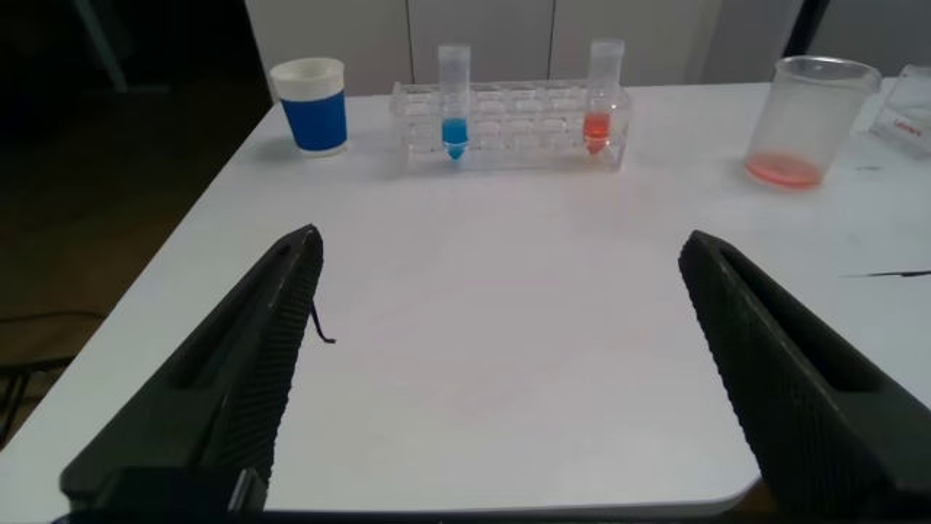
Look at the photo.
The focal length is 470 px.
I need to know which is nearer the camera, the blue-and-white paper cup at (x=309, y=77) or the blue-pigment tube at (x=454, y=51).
That's the blue-pigment tube.
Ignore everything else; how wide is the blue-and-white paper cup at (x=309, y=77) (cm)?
Looks like 6.3 centimeters.
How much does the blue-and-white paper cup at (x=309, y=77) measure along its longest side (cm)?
Around 10.8 centimeters, longest side.
